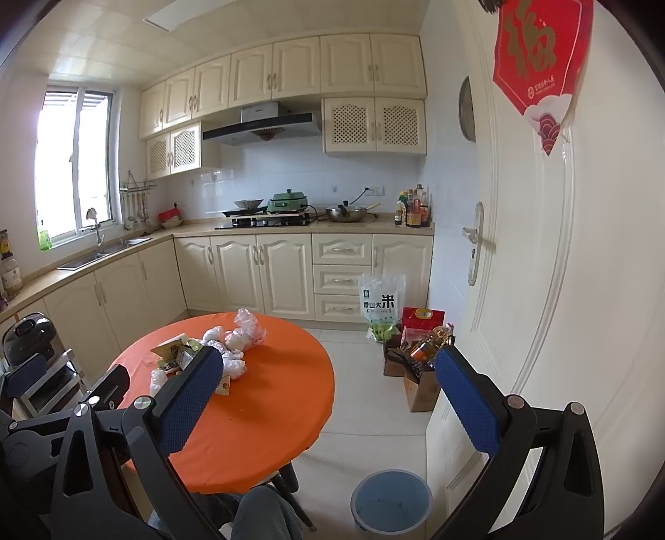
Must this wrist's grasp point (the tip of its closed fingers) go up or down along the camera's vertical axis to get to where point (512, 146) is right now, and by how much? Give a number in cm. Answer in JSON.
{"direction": "up", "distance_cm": 30.8}

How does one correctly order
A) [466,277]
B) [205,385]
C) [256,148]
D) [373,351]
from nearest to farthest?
[205,385] → [466,277] → [373,351] → [256,148]

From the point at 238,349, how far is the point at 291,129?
67.59 inches

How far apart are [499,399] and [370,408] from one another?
1.289 m

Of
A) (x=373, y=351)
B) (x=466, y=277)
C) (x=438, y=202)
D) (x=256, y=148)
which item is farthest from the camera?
(x=256, y=148)

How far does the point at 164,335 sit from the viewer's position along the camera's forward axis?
604 mm

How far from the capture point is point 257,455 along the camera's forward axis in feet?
0.976

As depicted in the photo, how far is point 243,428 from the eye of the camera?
34.4 cm

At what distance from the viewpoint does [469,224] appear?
0.929m

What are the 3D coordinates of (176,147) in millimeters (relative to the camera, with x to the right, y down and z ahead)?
(-1380, -1161, 1852)

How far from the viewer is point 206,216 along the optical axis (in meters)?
2.352

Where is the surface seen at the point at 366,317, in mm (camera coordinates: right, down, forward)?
(272, 301, 1694)

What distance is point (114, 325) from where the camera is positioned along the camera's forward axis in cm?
122.9

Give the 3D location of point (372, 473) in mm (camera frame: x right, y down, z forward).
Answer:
(191, 825, 804)

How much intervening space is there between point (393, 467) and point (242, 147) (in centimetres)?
257.2

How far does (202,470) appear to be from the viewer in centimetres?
25.7

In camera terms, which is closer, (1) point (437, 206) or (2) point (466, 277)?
(2) point (466, 277)

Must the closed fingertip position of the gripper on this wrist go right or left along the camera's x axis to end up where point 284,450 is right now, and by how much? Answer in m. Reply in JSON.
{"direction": "left", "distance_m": 0.063}

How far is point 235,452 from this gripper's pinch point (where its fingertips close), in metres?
0.319

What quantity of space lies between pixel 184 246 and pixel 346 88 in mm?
1735

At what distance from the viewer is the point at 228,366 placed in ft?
1.500

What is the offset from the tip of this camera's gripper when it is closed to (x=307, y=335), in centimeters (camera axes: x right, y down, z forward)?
(-4.7, 11.9, 49.7)

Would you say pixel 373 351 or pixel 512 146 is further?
pixel 373 351

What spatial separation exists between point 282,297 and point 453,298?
3.899 ft

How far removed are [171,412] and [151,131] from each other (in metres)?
2.665

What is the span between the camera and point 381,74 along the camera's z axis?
136.4 centimetres
